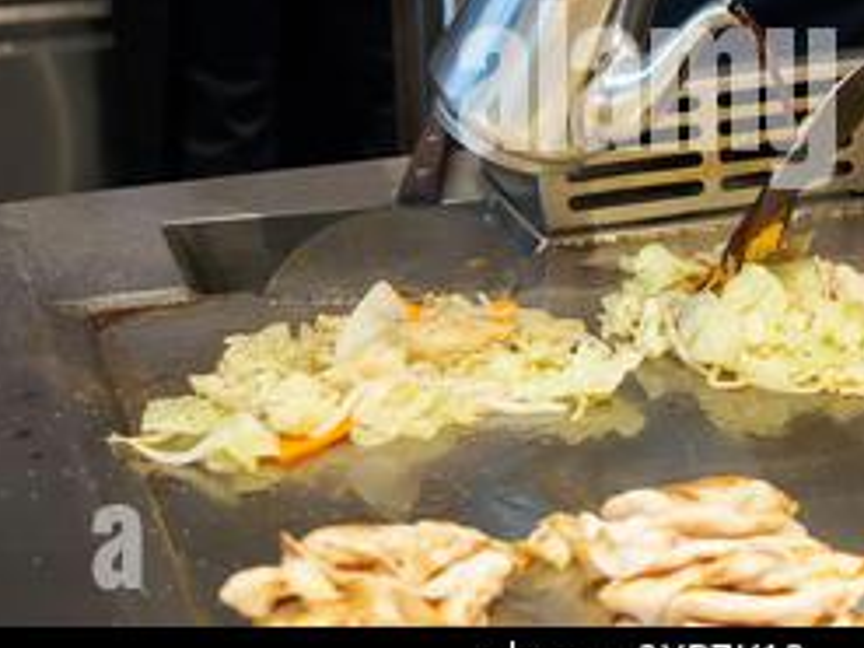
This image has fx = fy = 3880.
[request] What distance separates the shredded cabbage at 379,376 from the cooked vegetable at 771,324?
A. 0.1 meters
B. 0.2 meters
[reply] B
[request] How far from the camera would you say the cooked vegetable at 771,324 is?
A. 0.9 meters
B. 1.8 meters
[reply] B
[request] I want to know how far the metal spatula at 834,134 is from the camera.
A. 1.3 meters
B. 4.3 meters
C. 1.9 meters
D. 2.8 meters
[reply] C
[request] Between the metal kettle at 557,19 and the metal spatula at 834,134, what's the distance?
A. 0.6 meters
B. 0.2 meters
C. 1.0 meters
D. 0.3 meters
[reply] B
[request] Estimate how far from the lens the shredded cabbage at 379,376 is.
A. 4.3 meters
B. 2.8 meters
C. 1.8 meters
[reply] C
